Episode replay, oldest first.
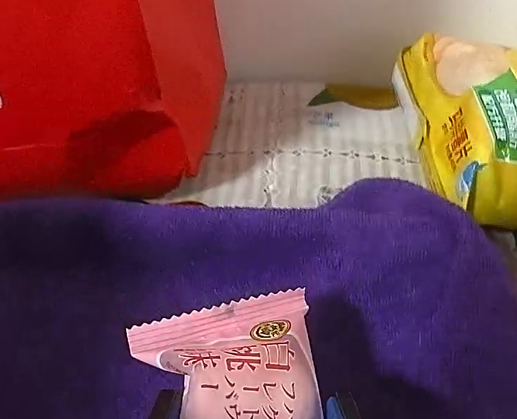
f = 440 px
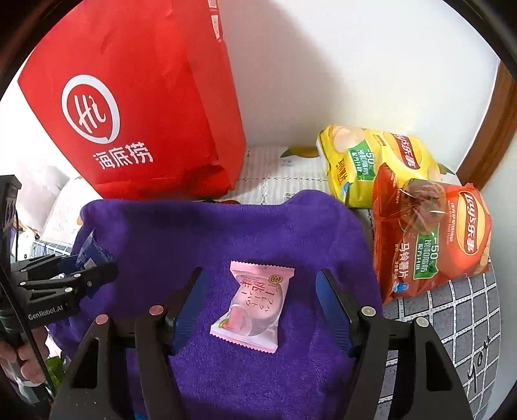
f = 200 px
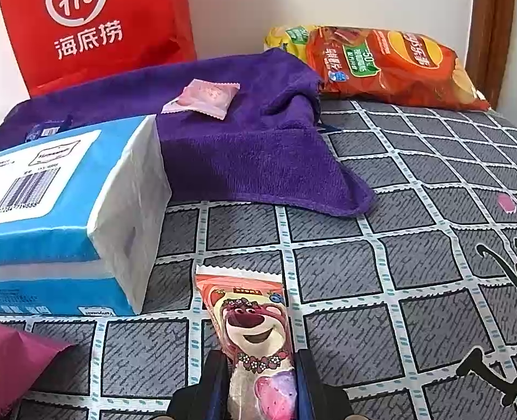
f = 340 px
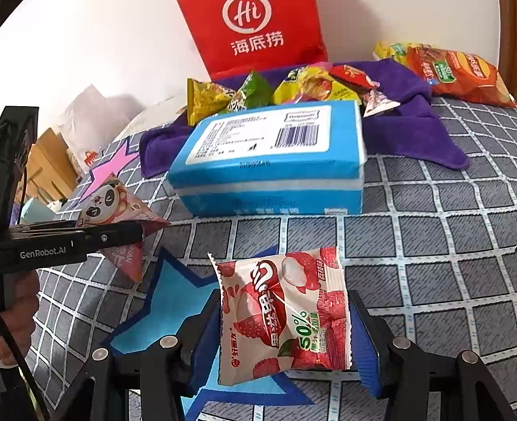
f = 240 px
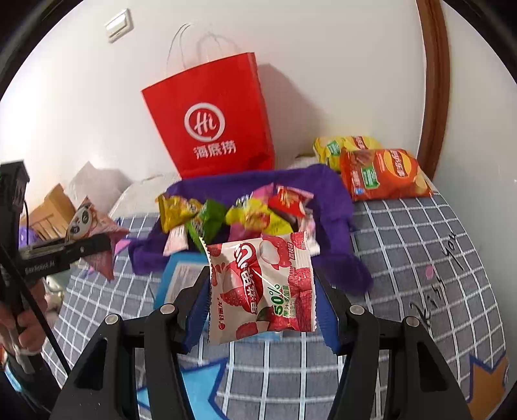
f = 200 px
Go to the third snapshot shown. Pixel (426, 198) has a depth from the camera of 18 centimeters.
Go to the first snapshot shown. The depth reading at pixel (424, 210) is 15 centimeters.
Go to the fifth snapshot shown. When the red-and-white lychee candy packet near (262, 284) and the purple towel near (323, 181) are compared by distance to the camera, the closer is the red-and-white lychee candy packet.
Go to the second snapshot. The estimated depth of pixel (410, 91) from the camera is 18 centimeters.
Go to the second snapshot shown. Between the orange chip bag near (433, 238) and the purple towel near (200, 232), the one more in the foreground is the orange chip bag.
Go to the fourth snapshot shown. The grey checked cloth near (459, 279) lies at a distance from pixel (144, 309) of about 24 centimeters.
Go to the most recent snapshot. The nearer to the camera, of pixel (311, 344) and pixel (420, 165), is pixel (311, 344).
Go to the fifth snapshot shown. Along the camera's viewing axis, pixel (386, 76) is 32 centimeters out.
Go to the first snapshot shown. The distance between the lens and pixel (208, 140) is 23 centimeters.
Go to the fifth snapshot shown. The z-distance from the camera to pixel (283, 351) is 19 centimeters.
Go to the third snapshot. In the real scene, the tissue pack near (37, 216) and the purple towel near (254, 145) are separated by 11 centimeters, point to point.
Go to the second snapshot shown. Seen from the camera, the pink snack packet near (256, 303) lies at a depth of 15 centimeters.
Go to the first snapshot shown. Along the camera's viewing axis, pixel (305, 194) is 21 centimeters out.
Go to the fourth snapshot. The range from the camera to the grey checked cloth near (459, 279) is 12 centimeters.
